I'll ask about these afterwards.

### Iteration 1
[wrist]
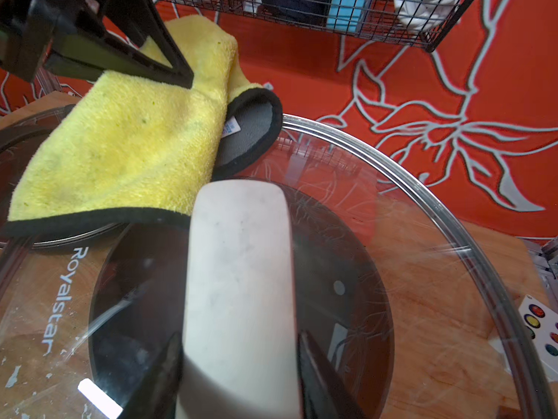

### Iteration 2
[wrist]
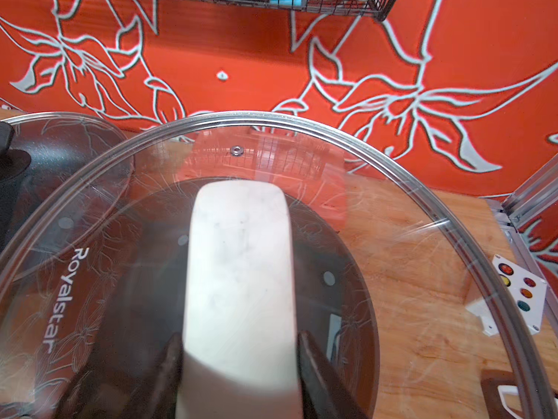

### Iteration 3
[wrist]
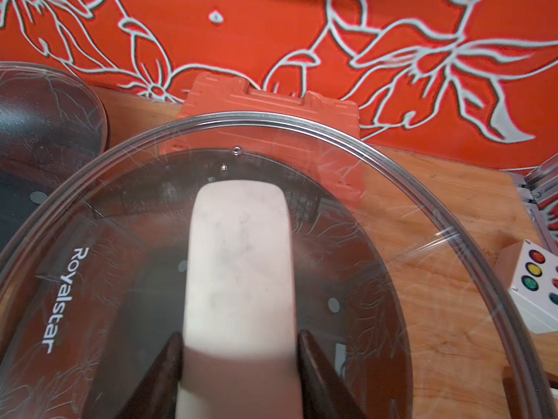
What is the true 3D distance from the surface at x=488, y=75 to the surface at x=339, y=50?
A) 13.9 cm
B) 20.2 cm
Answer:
B
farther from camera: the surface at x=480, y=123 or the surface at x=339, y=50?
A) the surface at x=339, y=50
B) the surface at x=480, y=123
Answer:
B
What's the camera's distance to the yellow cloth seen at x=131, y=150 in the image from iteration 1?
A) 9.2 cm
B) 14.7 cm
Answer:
B
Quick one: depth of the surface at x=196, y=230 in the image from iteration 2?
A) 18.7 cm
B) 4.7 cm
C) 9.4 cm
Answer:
C
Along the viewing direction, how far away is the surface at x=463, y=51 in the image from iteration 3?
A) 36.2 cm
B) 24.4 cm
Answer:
A
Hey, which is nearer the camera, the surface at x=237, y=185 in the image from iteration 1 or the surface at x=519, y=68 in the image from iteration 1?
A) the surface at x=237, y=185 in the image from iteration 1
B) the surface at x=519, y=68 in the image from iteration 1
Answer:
A
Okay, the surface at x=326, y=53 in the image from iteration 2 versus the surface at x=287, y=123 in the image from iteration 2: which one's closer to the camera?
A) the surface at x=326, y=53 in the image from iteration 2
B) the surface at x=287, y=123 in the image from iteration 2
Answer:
B
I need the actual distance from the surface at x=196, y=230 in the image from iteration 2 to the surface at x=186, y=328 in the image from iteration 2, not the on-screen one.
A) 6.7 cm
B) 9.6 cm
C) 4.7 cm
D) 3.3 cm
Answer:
D
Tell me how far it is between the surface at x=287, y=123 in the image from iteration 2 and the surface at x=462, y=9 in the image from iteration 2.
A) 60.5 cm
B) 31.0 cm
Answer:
B
